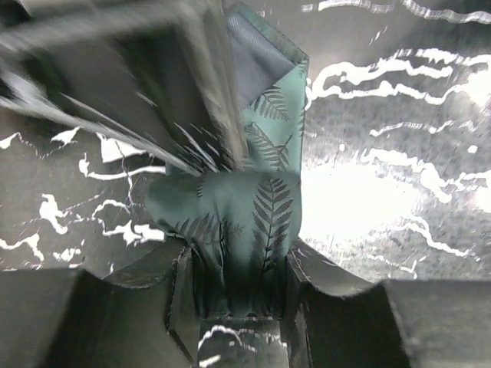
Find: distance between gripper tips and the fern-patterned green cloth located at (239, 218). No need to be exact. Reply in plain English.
The gap is 49 millimeters.

